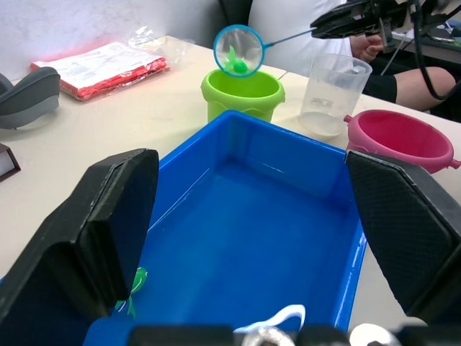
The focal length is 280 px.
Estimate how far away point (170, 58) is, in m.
0.641
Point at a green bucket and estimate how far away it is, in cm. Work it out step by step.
Location: (238, 97)
Opposite edges: (203, 95), (284, 95)
Size in pixels = 284 - 203 = 81 px
Physical size ≈ 10.0 cm
Depth = focal length × physical size / size in pixels = 280 × 10.0 / 81 = 34.6 cm
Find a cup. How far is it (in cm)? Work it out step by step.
Location: (338, 77)
Opposite edges: (308, 83), (355, 104)
Size in pixels = √((355 - 308)² + (104 - 83)²) = 51 px
Physical size ≈ 7.5 cm
Depth = focal length × physical size / size in pixels = 280 × 7.5 / 51 = 41.2 cm
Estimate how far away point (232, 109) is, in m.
0.327
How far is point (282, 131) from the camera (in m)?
0.303
